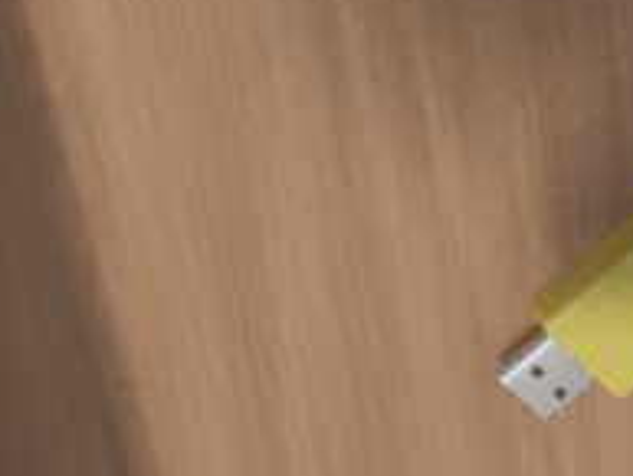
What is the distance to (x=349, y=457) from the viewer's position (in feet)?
0.534

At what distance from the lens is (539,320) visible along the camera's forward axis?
155 mm

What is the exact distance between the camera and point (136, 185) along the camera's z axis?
14.6cm

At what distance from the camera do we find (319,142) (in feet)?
0.484

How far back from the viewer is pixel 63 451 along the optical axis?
157 millimetres

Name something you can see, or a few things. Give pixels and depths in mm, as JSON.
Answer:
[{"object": "tray", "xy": [326, 172], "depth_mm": 149}]
